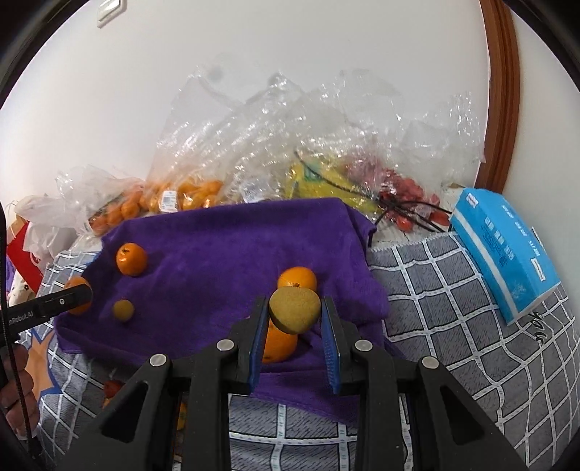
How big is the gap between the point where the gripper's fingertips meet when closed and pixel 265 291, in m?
0.087

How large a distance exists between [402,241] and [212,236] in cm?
24.0

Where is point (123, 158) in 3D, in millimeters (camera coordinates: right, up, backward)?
(-382, 196, -360)

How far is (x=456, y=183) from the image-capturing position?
0.358 metres

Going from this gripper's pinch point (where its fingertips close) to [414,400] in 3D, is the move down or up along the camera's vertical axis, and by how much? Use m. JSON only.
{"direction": "down", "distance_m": 0.018}

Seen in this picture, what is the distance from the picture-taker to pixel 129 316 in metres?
0.181

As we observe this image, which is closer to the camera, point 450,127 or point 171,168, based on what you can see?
point 450,127

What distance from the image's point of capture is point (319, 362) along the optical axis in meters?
0.147

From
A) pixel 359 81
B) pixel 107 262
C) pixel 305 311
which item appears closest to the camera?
pixel 305 311

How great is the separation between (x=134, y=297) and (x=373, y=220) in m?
0.311

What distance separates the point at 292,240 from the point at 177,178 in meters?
0.238

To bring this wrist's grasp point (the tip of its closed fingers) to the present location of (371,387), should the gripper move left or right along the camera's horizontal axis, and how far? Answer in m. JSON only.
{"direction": "right", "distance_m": 0.023}

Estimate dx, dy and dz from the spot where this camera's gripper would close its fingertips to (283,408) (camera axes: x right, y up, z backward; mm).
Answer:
(-9, -80, -1)

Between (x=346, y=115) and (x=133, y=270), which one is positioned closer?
(x=346, y=115)

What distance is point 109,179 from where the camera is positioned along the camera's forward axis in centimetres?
28.6

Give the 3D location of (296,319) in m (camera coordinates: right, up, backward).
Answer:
(0.001, -0.035, -0.105)

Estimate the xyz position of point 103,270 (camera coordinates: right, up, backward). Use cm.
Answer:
(-25.2, -3.1, -21.2)

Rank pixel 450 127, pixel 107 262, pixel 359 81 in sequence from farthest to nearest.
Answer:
pixel 450 127
pixel 107 262
pixel 359 81

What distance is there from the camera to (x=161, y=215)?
0.279 meters

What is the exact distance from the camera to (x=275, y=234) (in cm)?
27.0

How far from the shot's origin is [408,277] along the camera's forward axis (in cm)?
20.7

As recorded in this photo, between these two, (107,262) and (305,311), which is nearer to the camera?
(305,311)

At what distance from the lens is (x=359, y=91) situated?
7.12 inches

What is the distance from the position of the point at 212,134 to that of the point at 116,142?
0.872ft

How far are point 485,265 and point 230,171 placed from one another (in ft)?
1.221

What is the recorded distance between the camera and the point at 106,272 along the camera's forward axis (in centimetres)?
21.7

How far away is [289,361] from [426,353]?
0.114 metres
